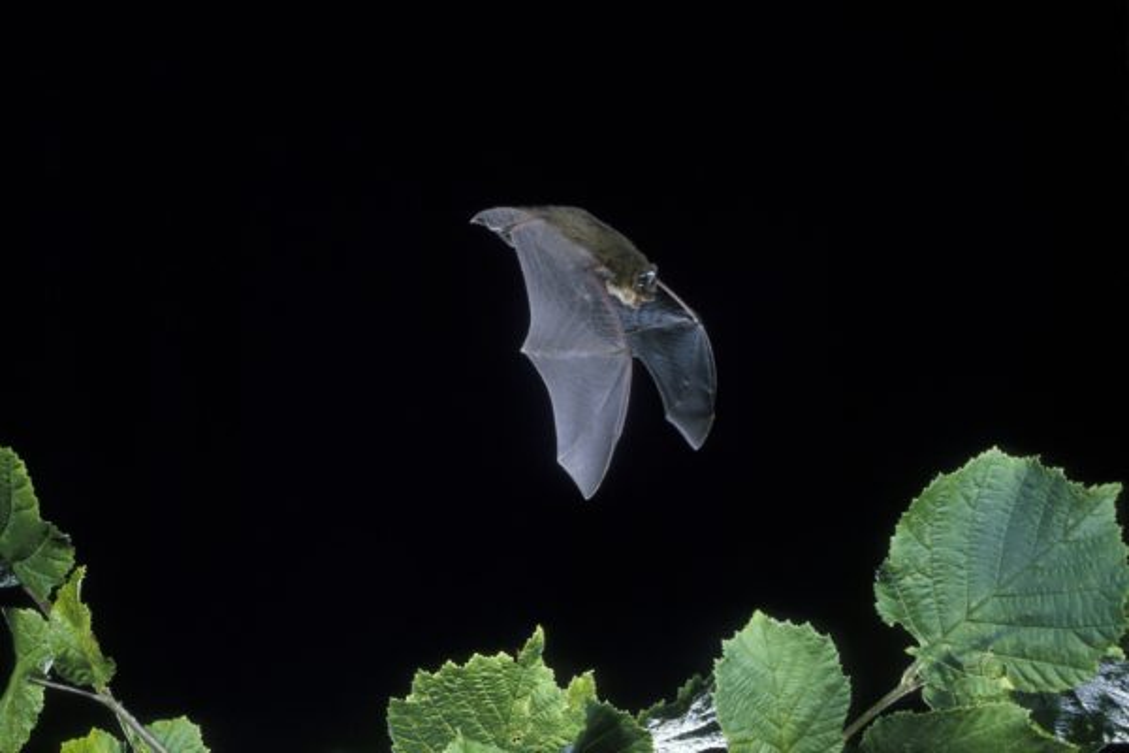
Prompt: The leaf stem at (887, 701) width in centimetres? Return JSON.
Response: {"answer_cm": 0.3}

Prompt: Estimate depth: the green leaf at (78, 637). In centimetres, please. Return JSON.
Response: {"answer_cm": 60.7}

